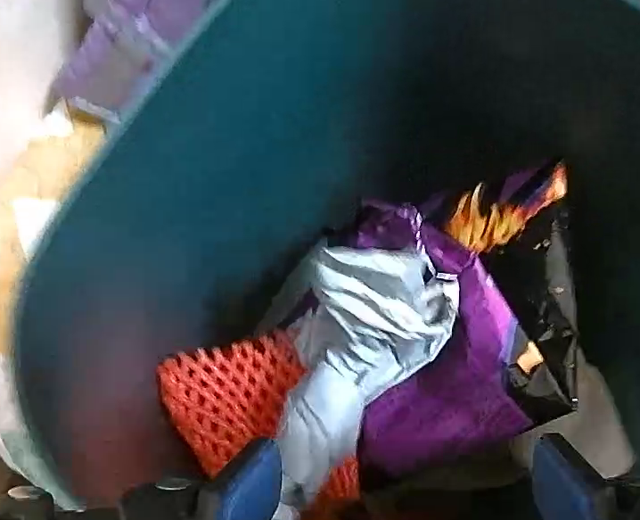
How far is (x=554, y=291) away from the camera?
0.27 metres

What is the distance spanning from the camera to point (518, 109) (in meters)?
0.28

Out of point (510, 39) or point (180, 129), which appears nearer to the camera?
point (180, 129)

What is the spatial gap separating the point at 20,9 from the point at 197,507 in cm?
42.3

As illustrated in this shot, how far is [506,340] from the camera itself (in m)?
0.26

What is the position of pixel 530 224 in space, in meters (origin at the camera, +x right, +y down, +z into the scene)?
(0.092, -0.016, 0.285)

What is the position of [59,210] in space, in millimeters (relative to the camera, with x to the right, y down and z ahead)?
(-69, -14, 167)

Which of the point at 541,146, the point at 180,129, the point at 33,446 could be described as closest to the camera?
the point at 33,446

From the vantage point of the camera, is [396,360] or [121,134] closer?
[121,134]

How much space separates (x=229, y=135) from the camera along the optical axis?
0.23 meters

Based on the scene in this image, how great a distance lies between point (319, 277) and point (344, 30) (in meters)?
0.10

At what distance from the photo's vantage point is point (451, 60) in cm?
27.1

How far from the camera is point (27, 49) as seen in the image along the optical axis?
0.44 metres

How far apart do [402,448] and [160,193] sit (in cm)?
16.1

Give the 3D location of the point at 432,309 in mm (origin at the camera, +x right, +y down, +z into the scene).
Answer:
(45, 20, 264)

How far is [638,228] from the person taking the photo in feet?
0.92

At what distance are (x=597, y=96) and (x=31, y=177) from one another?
0.40 m

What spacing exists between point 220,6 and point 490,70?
0.13 m

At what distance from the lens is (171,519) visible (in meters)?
0.09

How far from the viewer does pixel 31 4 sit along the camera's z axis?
1.360 ft

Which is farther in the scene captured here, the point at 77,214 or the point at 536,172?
the point at 536,172

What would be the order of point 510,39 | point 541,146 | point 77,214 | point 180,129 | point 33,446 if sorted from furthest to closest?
1. point 541,146
2. point 510,39
3. point 180,129
4. point 77,214
5. point 33,446

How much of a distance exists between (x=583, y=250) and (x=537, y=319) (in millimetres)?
64
